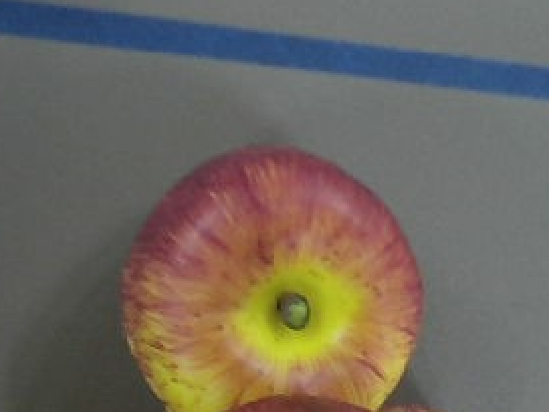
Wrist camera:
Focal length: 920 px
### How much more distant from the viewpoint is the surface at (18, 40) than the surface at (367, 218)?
4.2 centimeters

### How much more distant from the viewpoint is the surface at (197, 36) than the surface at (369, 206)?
4.3 centimeters

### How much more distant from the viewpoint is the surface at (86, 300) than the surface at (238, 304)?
5.0 centimeters

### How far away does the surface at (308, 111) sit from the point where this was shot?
25.6 centimeters

